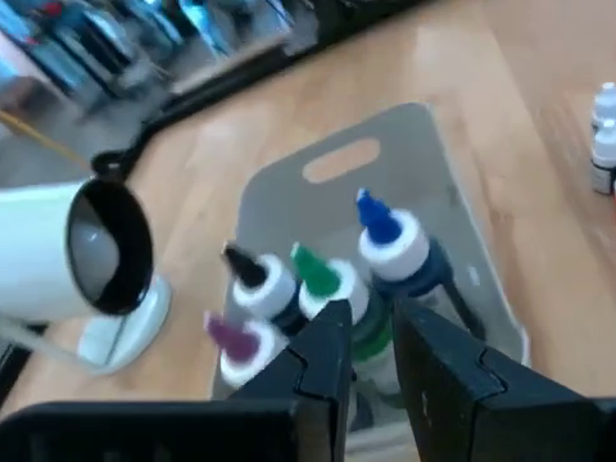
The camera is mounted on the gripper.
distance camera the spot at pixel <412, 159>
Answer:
29.0 cm
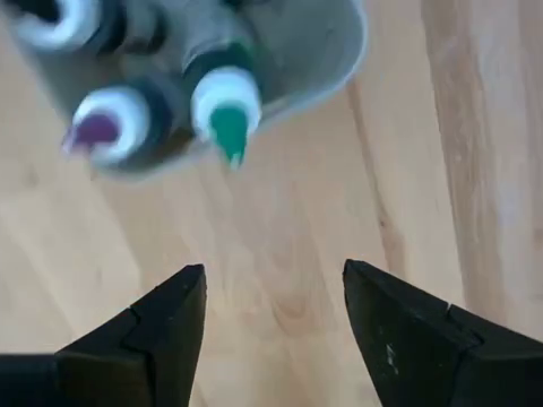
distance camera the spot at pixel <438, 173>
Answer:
24.6 cm
